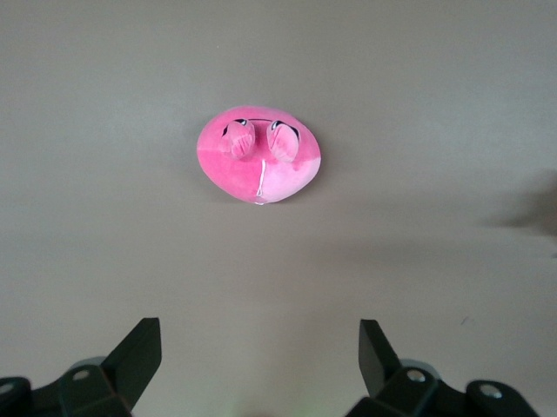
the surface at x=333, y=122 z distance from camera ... 0.587 meters.
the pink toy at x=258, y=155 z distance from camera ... 0.455 meters.
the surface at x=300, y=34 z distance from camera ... 0.564 meters.
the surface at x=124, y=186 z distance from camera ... 0.615 meters.
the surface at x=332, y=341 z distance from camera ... 0.655 meters.
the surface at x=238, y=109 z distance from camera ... 0.492 meters.
